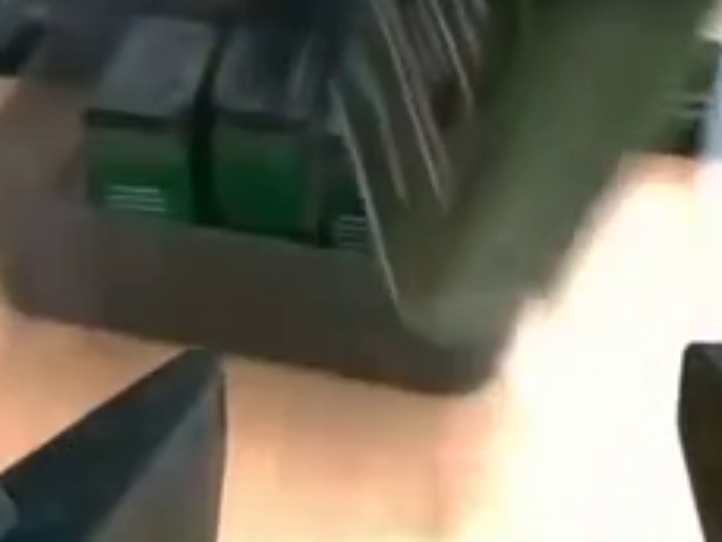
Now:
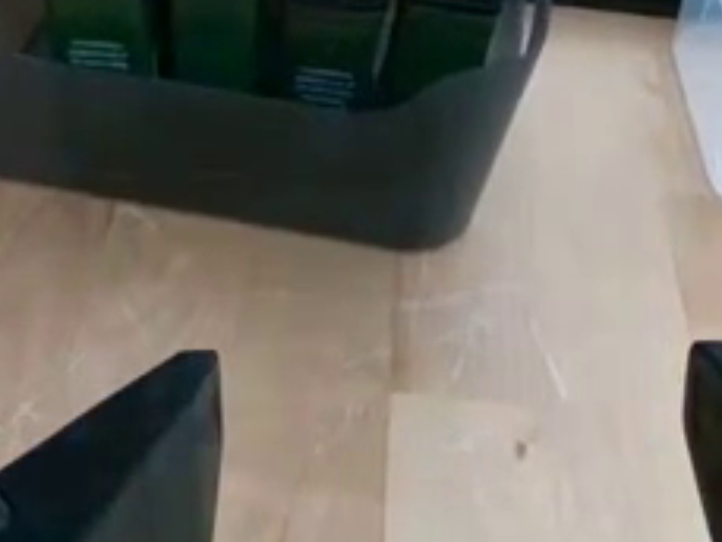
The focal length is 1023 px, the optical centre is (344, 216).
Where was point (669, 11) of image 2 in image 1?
[689, 150]
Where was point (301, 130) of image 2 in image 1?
[337, 276]
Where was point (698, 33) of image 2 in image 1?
[719, 172]
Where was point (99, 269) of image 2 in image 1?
hidden
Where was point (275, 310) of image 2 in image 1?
[308, 456]
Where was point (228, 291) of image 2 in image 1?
[260, 436]
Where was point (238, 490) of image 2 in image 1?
out of view
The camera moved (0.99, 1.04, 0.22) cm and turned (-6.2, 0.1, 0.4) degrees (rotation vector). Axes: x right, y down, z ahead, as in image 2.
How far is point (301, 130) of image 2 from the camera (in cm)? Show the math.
In image 1: (337, 276)
Lens distortion: small
Without the rotation = (337, 276) rotated by (6.2, -0.1, -0.4) degrees = (335, 165)
Disparity in y = 165 - 130 = 35 px
Pixels from centre = 165 - 216 = -51 px
Depth = (focal length * move down - pixels from centre * move ahead) / disparity = (1023 * 1.04 - (-51) * 0.22) / 35 = (1063.92 - (-11.22)) / 35 = 1075.14 / 35 = 30.7 cm
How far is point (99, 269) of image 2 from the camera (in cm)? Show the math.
In image 1: hidden, so can't triangulate
Estimated depth: about 31.8 cm
